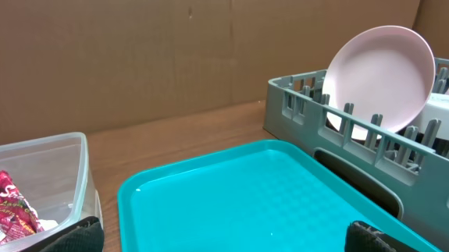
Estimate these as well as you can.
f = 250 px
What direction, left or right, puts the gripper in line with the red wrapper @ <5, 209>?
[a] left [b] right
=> a
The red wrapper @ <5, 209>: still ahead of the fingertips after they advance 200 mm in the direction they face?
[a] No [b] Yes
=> a
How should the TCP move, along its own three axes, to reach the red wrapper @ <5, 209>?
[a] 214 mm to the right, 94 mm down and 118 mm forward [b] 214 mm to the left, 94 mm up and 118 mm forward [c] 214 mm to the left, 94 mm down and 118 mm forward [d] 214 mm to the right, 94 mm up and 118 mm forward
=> c
